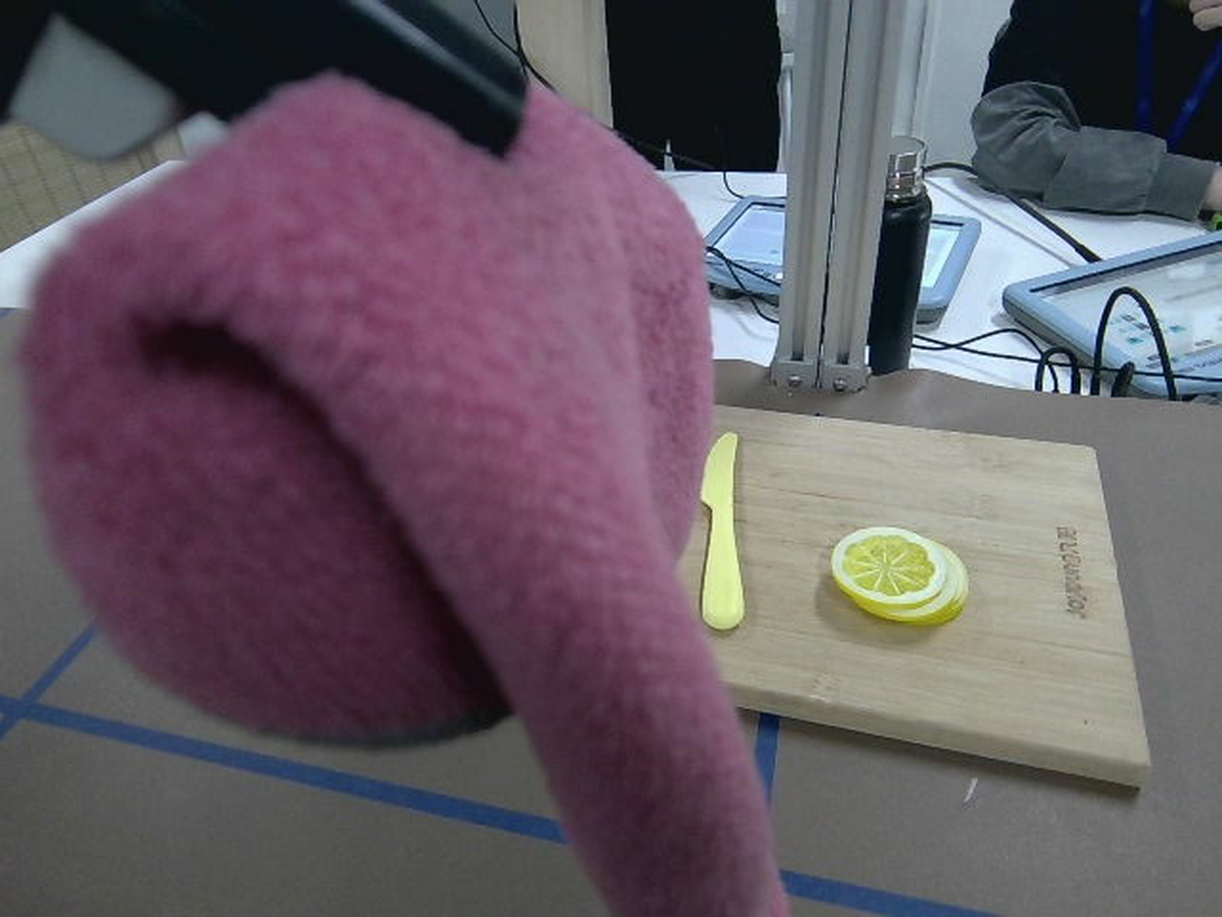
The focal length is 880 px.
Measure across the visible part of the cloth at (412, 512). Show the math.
Actual size ≈ 9.8 cm
Edge pixels: (63, 558), (699, 476)
Size in pixels = √((699 − 63)² + (558 − 476)²) = 641 px
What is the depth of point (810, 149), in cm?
54.9
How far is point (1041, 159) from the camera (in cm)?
111.1
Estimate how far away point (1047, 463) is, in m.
0.55
